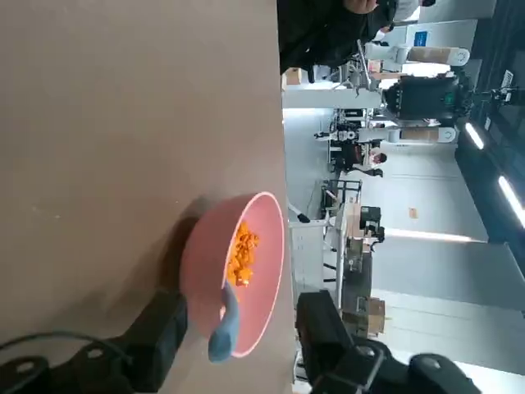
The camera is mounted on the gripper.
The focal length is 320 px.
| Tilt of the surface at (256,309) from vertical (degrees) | 15 |
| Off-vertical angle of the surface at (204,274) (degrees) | 19 |
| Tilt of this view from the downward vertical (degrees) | 71 |
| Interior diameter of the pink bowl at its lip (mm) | 127 |
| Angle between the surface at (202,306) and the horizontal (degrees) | 72 |
